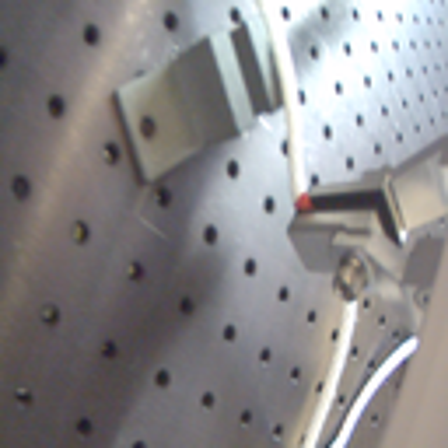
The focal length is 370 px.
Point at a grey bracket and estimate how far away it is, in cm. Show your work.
Position in the image: (215, 89)
Edge pixels: (129, 138), (272, 57)
Size in the image = √((272 − 129)² + (138 − 57)²) = 164 px
True size ≈ 5.8 cm
Distance from the camera = focal length × true size ÷ size in the image = 370 × 5.8 ÷ 164 = 13.1 cm
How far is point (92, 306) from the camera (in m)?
0.12
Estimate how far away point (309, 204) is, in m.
0.14
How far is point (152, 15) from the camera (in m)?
0.14
